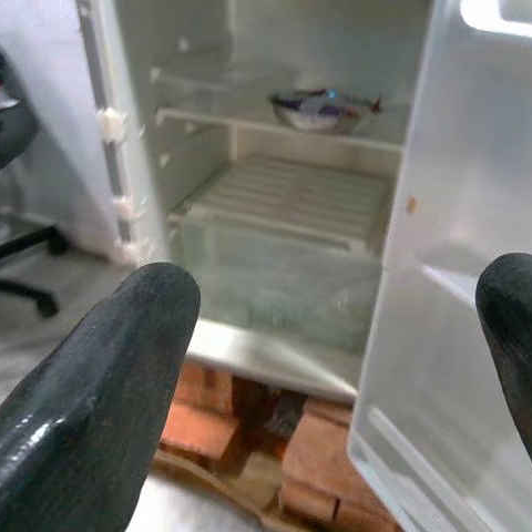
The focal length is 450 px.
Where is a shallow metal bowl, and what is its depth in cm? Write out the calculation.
Pixel: (323, 109)
Endpoints: (274, 111), (380, 111)
Size in pixels = 380 - 274 = 106 px
Real size ~ 13.8 cm
Distance = focal length * real size / size in pixels = 450 * 13.8 / 106 = 58.6 cm
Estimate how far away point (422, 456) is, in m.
0.483
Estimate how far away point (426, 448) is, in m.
0.491
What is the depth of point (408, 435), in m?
0.500
